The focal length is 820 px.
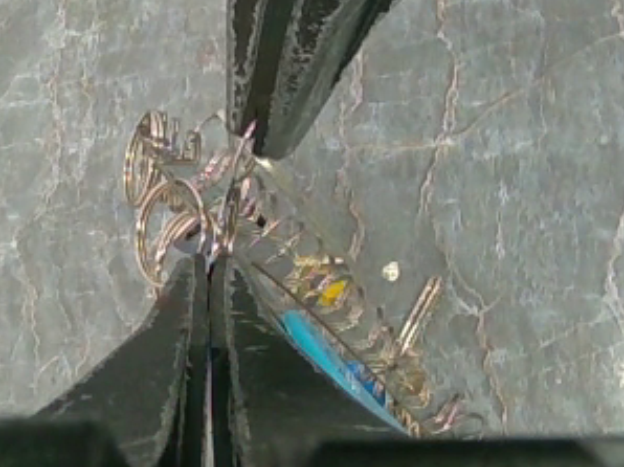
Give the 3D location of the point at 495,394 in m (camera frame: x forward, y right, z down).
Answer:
(0.296, 0.062, 0.055)

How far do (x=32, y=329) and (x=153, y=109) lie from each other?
113 mm

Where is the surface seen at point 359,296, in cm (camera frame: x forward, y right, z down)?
(31.5, 1.7, 2.3)

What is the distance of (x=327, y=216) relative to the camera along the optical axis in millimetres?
334

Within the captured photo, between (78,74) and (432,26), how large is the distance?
17.2cm

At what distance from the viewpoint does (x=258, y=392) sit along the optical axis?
0.294ft

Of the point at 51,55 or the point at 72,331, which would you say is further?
the point at 51,55

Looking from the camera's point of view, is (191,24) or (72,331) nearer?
(72,331)

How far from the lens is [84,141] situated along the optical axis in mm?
379

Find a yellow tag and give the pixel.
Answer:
[327, 294]

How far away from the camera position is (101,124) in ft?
1.246

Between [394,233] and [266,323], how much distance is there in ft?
0.701

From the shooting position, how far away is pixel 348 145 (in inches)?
13.46

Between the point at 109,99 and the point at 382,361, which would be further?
the point at 109,99

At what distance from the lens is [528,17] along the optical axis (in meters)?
0.340

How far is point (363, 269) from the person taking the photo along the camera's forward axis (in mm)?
323

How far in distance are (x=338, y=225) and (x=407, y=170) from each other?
1.37 inches

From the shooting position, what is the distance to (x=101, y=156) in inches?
14.71
